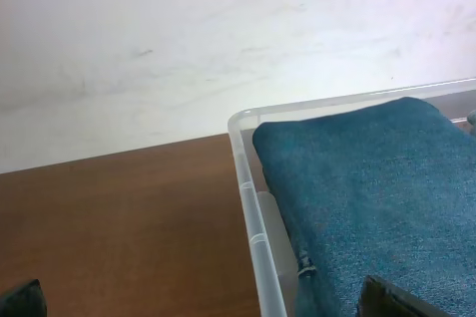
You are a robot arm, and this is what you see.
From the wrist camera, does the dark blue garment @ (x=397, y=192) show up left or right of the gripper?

Going by the photo, right.

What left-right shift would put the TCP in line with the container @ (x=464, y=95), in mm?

Looks like 256 millimeters to the right.

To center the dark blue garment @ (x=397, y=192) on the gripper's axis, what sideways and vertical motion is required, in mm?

Go 123 millimeters to the right and 25 millimeters down.

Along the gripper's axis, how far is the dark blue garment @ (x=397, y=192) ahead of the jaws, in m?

0.109 meters in the pointing direction.

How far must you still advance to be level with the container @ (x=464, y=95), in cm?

The container @ (x=464, y=95): 25.0 centimeters.

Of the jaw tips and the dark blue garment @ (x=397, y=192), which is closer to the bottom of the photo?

The jaw tips are closer to the bottom edge than the dark blue garment @ (x=397, y=192).

